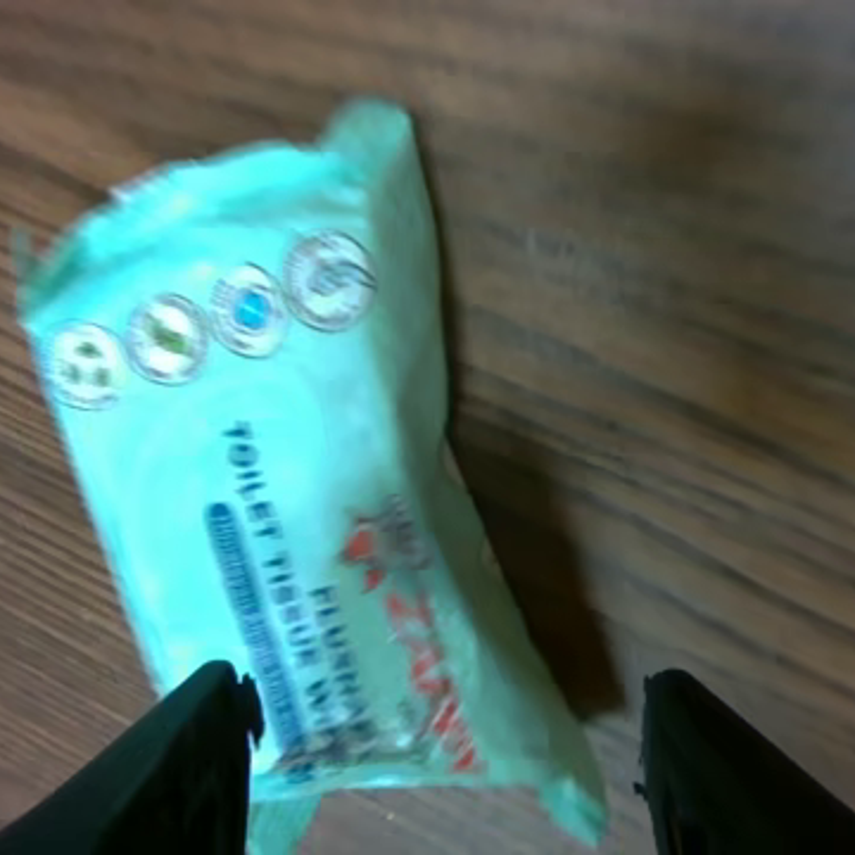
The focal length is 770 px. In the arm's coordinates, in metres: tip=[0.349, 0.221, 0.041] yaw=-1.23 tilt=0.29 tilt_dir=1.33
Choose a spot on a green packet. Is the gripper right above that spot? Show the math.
Green packet: at (231, 300)
Spot straight below the gripper: (528, 556)
Error right in the picture ≈ -0.040 m
Error up in the picture ≈ 0.046 m
Picture right, in the arm's axes = (cos(yaw), sin(yaw)) = (cos(-1.23), sin(-1.23)) = (0.334, -0.942)
Picture up, in the arm's axes = (-sin(yaw), cos(yaw)) = (0.942, 0.334)
Move = error right × picture right + error up × picture up = -0.040 × (0.334, -0.942) + 0.046 × (0.942, 0.334) = (0.030, 0.053) m
New position = tip + move = (0.349, 0.221) + (0.030, 0.053) = (0.379, 0.274) m
Length of the move = √(0.030² + 0.053²) = 0.061 m
Lined up (within 0.02 m)? 0.061 ≥ 0.02, so no
